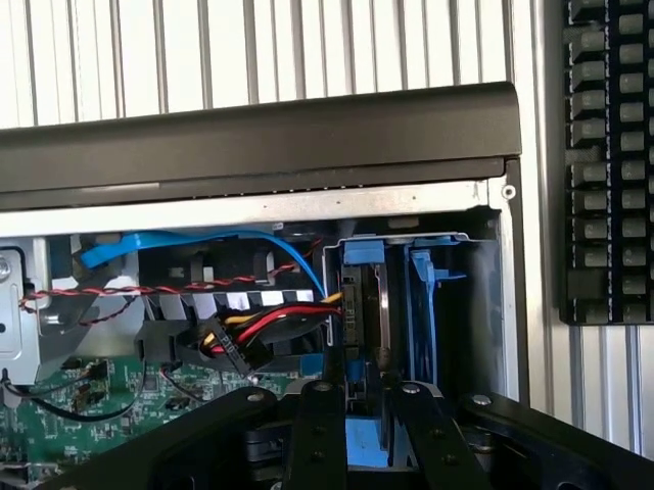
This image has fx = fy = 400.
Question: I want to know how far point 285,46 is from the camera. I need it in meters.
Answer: Close to 0.332 meters.

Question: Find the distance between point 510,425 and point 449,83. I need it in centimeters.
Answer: ~28.9 centimeters

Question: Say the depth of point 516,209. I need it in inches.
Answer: About 5.7 inches from the camera.

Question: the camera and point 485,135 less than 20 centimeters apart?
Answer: yes

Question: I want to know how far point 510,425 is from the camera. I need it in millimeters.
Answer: About 91 millimeters from the camera.

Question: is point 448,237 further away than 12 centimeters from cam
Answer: yes

